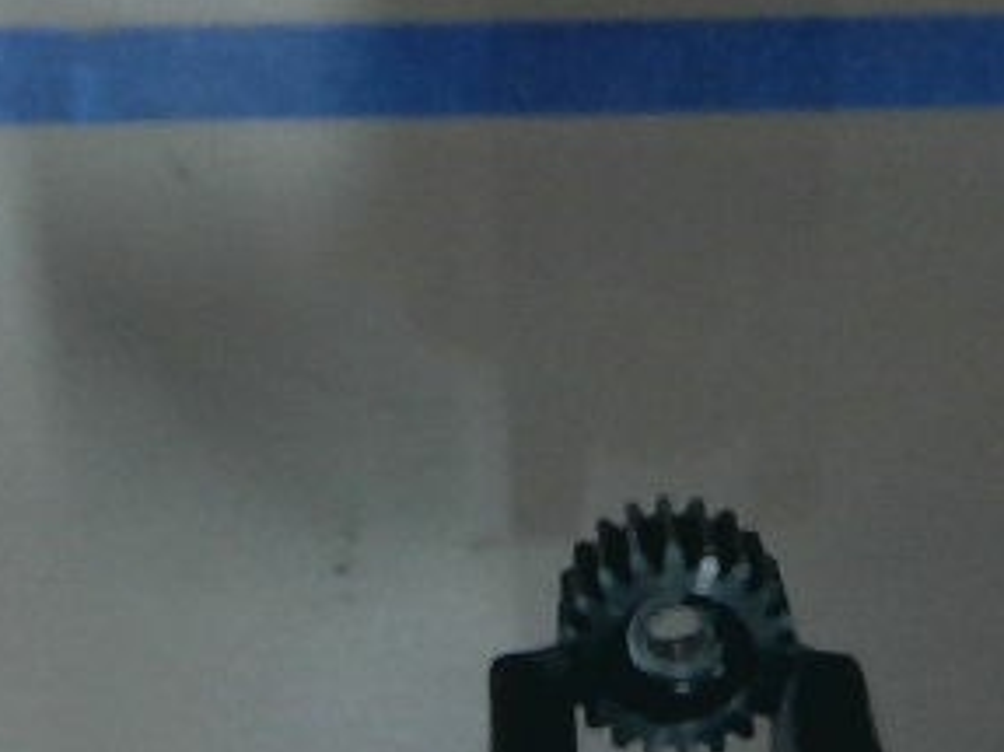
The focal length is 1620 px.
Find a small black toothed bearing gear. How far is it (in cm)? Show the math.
Pixel: (680, 641)
Opposite edges: (561, 627), (792, 627)
Apparent size = 792 - 561 = 231 px
Actual size ≈ 2.2 cm
Depth = focal length × actual size / apparent size = 1620 × 2.2 / 231 = 15.4 cm
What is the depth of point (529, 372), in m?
0.164
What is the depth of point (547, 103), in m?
0.156
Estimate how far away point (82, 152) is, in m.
0.155
